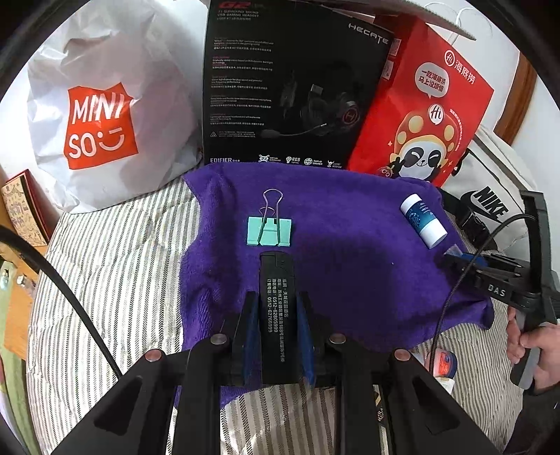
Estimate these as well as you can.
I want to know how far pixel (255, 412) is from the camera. ~12.5 cm
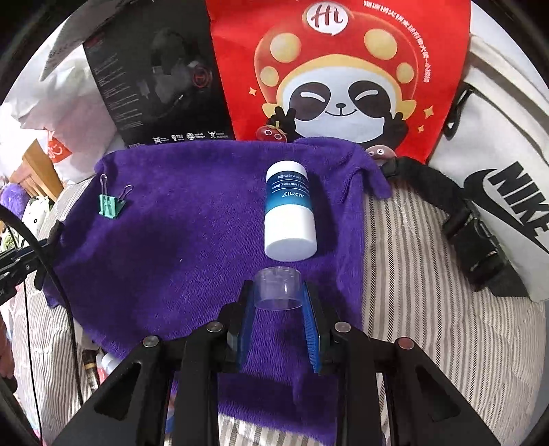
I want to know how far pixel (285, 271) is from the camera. ~11.8 cm
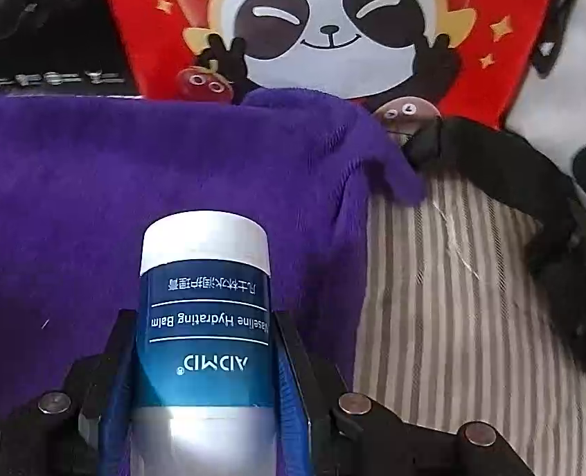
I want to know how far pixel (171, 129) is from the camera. ~20.7 cm
